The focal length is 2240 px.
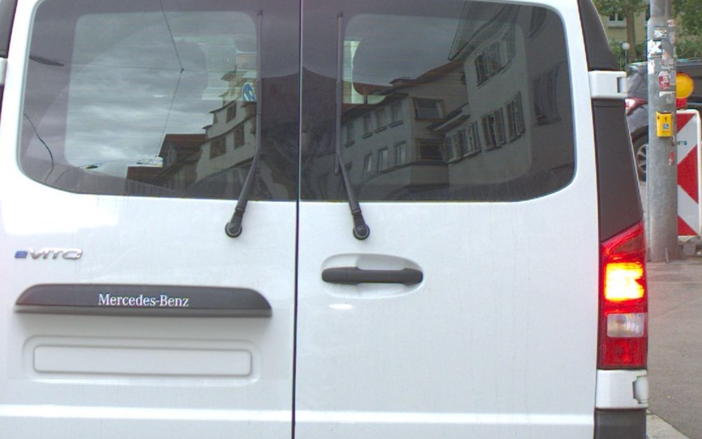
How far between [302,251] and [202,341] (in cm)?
32

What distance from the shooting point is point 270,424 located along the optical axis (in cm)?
549

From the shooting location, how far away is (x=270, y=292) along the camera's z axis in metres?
5.45

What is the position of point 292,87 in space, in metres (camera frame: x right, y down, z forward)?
(-0.14, -0.32, 5.49)

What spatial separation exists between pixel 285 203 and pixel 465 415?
0.68 meters

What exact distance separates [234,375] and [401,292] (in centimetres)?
45

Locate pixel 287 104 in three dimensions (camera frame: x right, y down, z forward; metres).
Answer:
(-0.15, -0.28, 5.38)

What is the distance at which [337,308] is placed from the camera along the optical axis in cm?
544

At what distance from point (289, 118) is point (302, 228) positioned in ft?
0.88

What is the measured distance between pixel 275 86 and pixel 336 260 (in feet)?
1.48

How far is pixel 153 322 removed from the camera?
5.43 metres

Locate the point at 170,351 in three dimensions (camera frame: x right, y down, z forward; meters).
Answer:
(-0.44, 0.32, 5.45)

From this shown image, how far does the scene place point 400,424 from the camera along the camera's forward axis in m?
5.50

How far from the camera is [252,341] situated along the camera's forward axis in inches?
214

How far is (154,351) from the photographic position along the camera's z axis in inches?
214

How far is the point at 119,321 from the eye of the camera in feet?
17.8

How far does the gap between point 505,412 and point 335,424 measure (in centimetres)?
41

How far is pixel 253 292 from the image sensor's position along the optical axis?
215 inches
